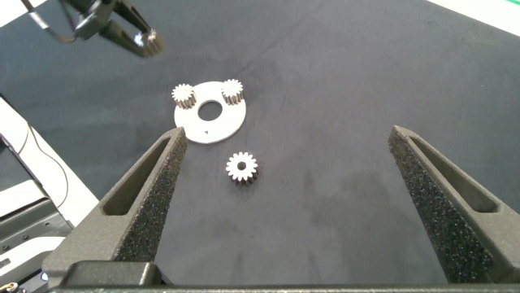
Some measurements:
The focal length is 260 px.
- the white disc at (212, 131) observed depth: 0.486 m.
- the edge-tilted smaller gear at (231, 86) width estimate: 0.038 m.
